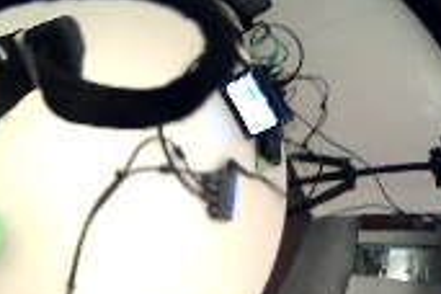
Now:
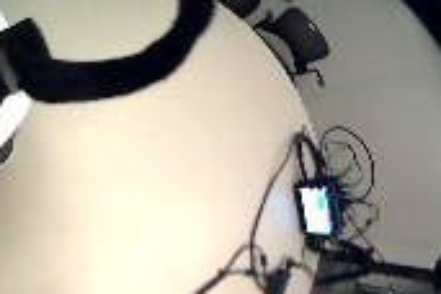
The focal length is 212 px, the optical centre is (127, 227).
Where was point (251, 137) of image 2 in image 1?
[142, 50]
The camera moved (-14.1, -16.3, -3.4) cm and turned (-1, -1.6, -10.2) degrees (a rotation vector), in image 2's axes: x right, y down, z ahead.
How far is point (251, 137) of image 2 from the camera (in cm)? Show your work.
Same point in image 1: (142, 50)
Lens distortion: too large to triangulate
Depth ≈ 34.0 cm
